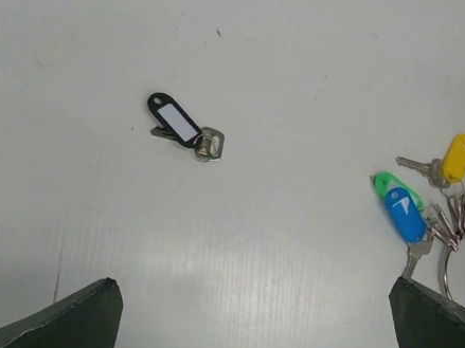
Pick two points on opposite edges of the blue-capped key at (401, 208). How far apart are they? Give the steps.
Actual size ~ 4.8 cm
Edge pixels: (391, 189), (419, 240)
Size in pixels = sqrt((419 - 391)**2 + (240 - 189)**2) = 58 px
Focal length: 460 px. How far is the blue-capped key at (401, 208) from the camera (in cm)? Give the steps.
Depth = focal length * actual size / size in pixels = 460 * 4.8 / 58 = 38.1 cm
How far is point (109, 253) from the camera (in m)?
0.312
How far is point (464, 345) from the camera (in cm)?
9.7
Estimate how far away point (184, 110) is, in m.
0.336
